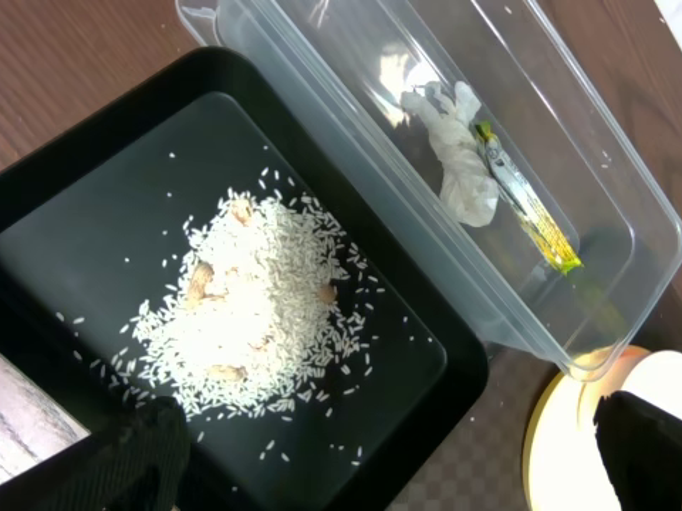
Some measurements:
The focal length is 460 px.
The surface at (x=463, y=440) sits 13.1 in from the camera.
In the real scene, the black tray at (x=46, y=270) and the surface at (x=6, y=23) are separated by 5.4 in, point to point.
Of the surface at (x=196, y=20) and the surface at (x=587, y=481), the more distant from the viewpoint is the surface at (x=587, y=481).
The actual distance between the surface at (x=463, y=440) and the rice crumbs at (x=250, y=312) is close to 7.2 in.
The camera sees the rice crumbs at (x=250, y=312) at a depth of 11.6 in.
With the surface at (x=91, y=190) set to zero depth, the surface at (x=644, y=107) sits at 5.5 in.
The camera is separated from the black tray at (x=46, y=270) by 10.5 in.
